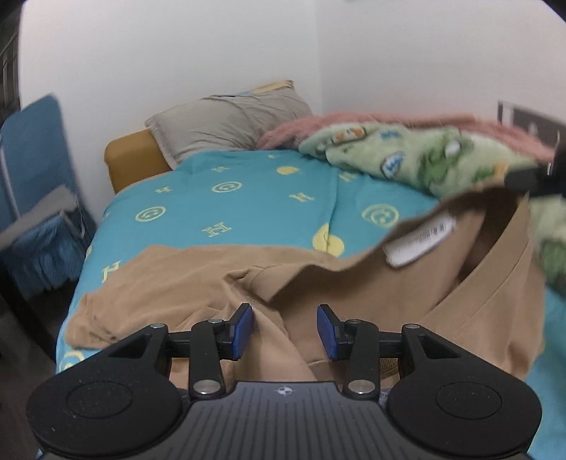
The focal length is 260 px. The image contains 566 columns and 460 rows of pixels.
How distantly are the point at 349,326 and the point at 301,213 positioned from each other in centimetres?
40.5

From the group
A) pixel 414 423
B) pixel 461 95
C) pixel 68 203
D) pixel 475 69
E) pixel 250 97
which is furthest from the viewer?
pixel 250 97

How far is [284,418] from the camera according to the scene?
50 millimetres

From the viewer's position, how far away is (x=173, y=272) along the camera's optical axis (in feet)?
0.92

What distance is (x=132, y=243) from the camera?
0.46 meters

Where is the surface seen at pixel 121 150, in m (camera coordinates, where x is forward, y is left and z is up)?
(0.865, 0.659, 0.384)

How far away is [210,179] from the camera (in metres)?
0.72

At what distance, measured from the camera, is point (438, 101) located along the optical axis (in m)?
0.72

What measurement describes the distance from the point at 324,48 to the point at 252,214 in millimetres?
1118

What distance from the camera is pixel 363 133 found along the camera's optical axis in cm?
70.7

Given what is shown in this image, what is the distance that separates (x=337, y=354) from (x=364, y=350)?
0.02 meters

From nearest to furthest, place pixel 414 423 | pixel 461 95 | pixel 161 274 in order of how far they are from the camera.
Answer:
pixel 414 423 → pixel 161 274 → pixel 461 95

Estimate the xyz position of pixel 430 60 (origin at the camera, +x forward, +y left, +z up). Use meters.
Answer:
(0.657, -0.515, 0.659)

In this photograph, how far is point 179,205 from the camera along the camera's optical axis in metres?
0.59

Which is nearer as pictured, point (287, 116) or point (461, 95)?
point (461, 95)

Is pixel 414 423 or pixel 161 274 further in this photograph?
pixel 161 274

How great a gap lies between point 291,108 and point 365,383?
118.9cm

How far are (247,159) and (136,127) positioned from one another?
0.57 meters

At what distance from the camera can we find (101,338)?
241 mm

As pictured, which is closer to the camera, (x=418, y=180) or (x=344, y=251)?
(x=344, y=251)

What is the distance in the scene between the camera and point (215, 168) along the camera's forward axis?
32.01 inches

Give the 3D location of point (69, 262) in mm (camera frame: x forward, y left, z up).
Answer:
(706, 769, -56)

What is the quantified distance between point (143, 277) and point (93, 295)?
9.0 cm
